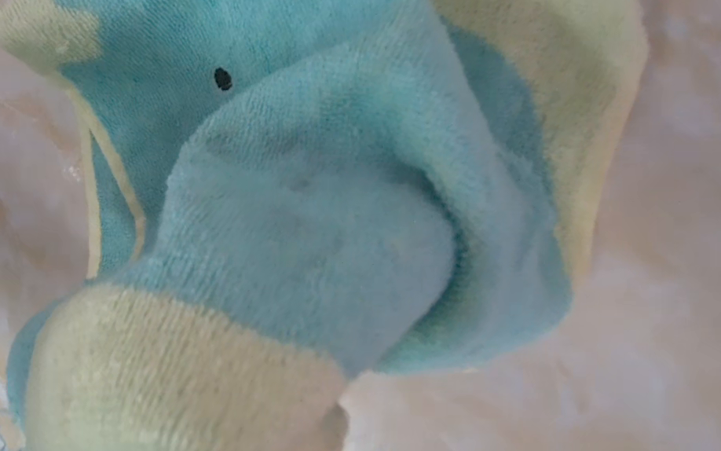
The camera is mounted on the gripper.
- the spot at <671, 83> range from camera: 0.195 m
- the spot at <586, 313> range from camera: 0.211 m
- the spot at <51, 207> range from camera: 0.218 m
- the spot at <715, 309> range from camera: 0.208 m
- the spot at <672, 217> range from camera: 0.203 m
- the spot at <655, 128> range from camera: 0.198 m
